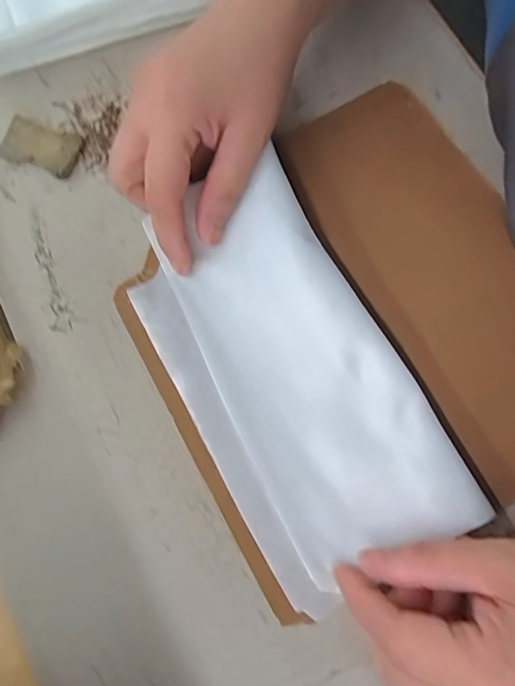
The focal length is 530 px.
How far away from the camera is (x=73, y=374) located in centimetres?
28.6

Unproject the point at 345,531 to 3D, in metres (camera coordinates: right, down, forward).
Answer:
(0.043, 0.094, 0.255)

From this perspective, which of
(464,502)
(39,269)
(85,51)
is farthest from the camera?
(85,51)

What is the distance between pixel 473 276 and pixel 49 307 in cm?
24.6

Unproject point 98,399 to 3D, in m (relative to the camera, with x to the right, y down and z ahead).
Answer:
(-0.086, 0.031, 0.282)

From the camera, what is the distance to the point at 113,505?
0.880 feet

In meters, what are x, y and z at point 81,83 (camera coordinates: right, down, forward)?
(-0.111, -0.163, 0.341)

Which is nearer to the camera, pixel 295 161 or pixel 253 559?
pixel 253 559

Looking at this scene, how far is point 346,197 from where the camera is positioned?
1.067 feet

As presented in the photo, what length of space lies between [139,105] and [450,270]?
0.196 m

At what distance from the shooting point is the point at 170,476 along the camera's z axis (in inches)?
10.64

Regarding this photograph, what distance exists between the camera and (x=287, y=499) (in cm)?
26.1

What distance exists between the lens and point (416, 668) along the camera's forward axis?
198 mm

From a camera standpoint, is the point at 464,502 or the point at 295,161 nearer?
the point at 464,502

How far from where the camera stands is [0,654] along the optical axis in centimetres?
24.9

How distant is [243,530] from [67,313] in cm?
15.5

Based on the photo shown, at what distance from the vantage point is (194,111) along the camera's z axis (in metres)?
0.253

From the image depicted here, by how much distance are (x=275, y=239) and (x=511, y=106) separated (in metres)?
0.126

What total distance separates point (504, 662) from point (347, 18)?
13.92 inches

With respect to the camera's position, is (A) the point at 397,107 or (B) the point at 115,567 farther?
(A) the point at 397,107

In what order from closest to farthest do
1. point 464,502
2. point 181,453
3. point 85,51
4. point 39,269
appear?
point 464,502 → point 181,453 → point 39,269 → point 85,51

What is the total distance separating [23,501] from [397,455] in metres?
0.192

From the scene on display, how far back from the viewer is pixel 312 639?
0.246m
